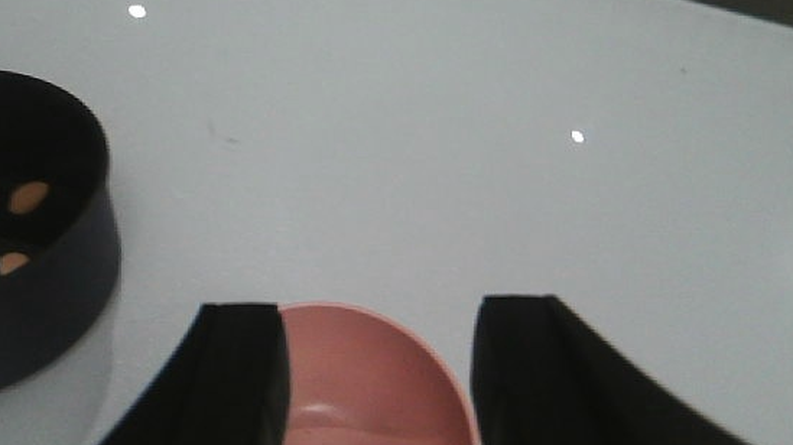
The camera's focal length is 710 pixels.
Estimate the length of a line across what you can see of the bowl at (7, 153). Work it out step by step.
Actual size ≈ 17.3 cm
Edge pixels: (13, 74), (13, 382)
Size in pixels = 382 − 74 = 308 px
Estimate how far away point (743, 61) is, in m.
0.673
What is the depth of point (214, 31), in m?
0.626
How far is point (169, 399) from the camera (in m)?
0.085
